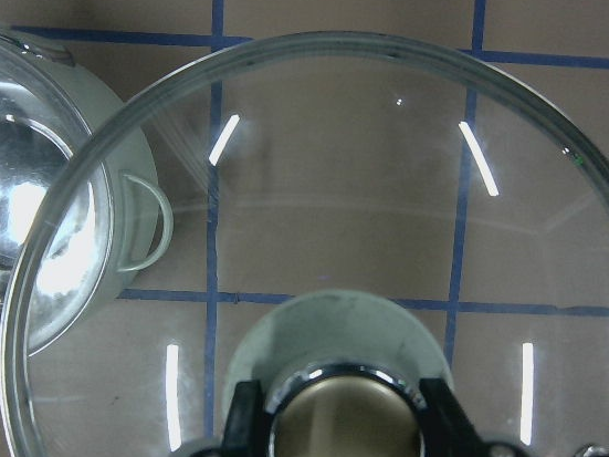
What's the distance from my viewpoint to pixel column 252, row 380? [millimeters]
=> 154
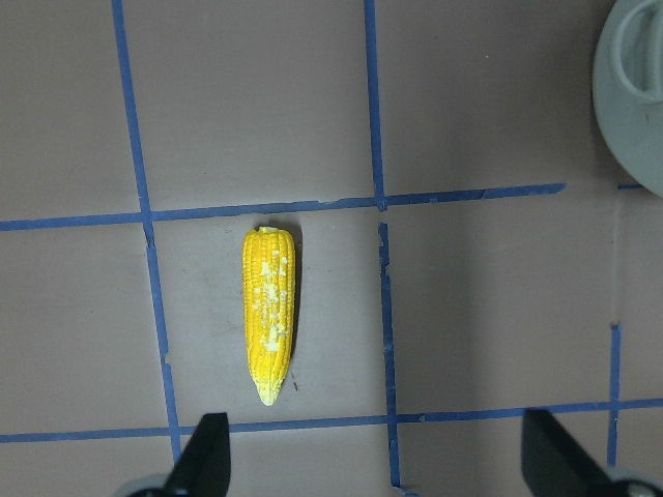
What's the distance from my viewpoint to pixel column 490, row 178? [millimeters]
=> 477
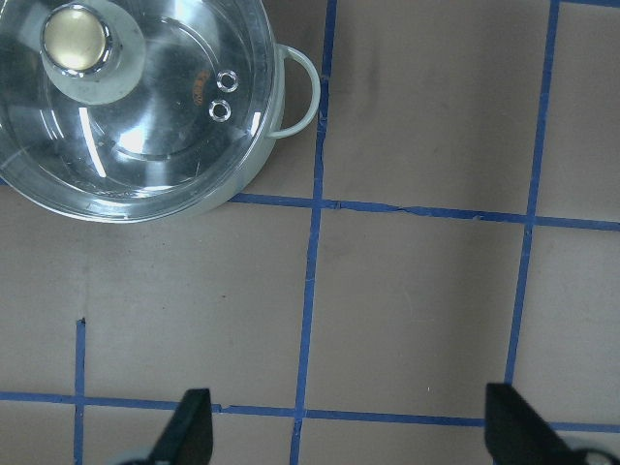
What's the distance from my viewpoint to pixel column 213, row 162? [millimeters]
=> 354
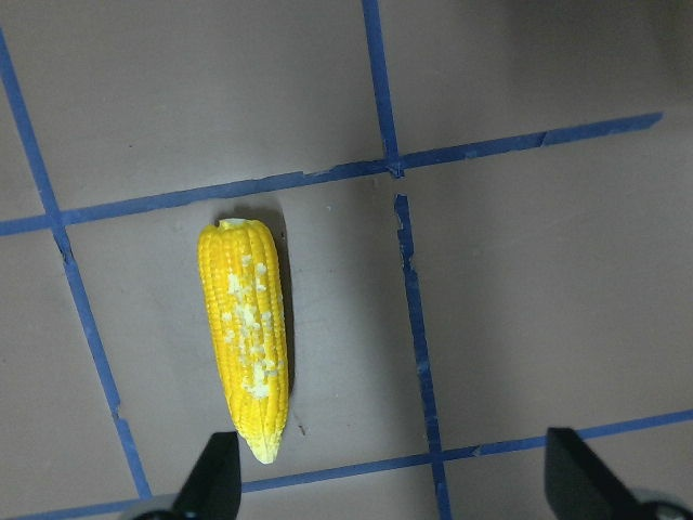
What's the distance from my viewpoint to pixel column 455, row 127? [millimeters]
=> 337
